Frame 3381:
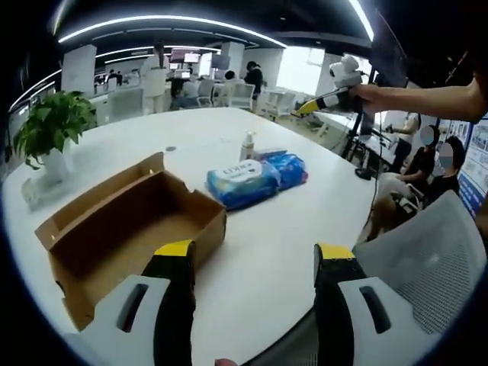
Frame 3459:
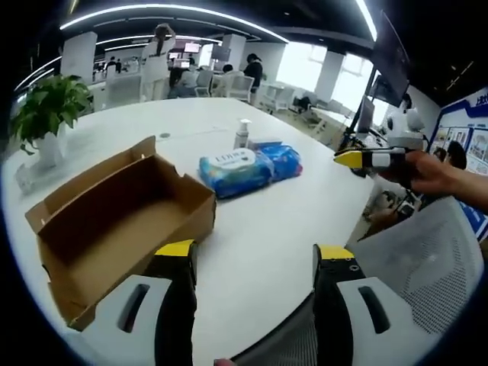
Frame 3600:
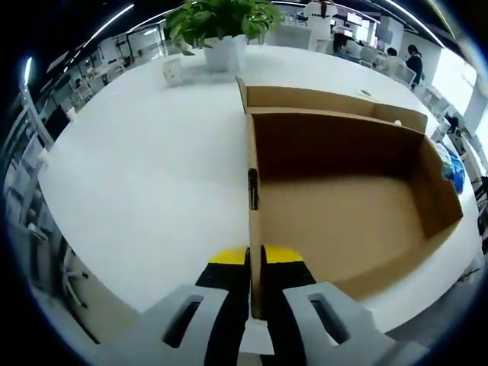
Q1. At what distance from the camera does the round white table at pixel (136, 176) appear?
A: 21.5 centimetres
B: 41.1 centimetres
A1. A

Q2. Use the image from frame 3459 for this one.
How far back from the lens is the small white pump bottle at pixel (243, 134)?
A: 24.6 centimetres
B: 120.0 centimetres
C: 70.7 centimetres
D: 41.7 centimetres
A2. D

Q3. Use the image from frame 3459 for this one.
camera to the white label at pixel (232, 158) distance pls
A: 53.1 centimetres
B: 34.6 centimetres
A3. B

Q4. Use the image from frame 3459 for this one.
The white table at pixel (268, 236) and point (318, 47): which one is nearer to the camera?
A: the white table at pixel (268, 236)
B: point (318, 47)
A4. A

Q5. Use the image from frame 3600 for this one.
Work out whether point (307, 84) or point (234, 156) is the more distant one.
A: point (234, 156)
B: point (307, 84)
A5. B

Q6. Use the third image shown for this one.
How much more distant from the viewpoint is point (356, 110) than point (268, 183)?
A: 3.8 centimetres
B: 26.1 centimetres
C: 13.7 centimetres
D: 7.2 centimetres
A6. D

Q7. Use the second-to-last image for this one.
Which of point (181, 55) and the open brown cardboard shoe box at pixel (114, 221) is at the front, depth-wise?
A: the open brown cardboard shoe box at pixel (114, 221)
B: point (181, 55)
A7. A

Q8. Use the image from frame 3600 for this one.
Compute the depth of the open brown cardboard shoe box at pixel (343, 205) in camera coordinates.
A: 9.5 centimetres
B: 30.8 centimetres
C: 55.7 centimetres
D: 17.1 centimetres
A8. D

